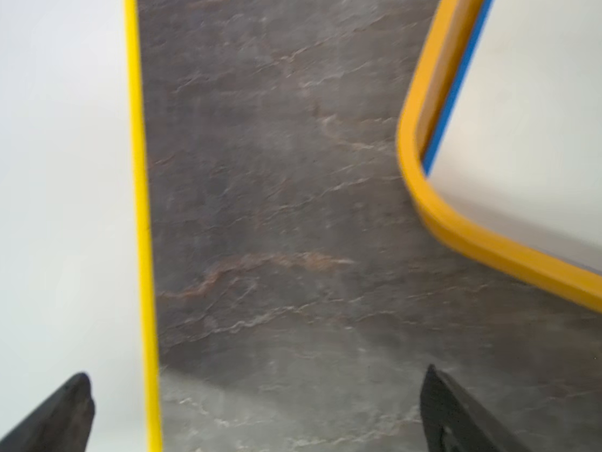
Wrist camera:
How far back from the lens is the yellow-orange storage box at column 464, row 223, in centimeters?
17.4 centimetres
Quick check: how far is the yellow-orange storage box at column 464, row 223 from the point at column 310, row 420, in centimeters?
13.6 centimetres
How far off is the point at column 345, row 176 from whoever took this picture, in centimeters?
26.3 centimetres
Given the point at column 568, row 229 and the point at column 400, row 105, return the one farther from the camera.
the point at column 400, row 105
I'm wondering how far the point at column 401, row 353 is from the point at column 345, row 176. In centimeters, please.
11.1 centimetres
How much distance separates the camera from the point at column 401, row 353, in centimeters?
22.7 centimetres
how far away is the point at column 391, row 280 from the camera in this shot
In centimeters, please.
23.9 centimetres
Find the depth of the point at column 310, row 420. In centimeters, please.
22.4 centimetres
